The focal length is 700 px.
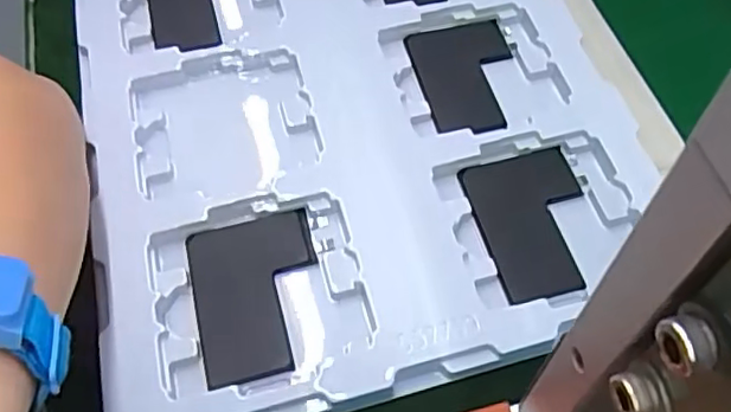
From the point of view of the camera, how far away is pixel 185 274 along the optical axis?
0.330m

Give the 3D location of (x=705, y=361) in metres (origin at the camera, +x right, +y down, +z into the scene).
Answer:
(0.047, 0.021, 0.096)

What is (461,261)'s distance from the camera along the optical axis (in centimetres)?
32.8

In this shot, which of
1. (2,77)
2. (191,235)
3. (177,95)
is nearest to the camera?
(2,77)

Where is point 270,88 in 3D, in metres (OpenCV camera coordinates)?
(-0.053, -0.066, 0.392)

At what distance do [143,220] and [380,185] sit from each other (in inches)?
4.51

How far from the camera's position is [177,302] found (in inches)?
12.94

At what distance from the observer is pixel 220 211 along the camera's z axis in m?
0.345

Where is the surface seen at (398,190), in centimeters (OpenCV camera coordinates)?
(1.7, -0.8, 34.6)

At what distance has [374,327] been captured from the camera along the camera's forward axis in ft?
1.014

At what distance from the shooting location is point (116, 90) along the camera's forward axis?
0.378 m

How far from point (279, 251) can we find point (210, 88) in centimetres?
11.1

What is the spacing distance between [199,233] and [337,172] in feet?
0.239

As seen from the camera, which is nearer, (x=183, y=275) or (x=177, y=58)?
(x=183, y=275)

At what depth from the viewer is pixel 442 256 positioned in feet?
1.073

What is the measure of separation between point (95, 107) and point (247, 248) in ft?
0.379

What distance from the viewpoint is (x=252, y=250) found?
34.5 centimetres

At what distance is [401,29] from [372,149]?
89mm

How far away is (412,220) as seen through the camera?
13.25 inches

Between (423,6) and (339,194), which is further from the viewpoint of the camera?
(423,6)

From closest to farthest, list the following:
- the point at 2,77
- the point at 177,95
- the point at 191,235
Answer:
the point at 2,77 < the point at 191,235 < the point at 177,95

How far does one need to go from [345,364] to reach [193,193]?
116 mm

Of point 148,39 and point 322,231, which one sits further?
point 148,39
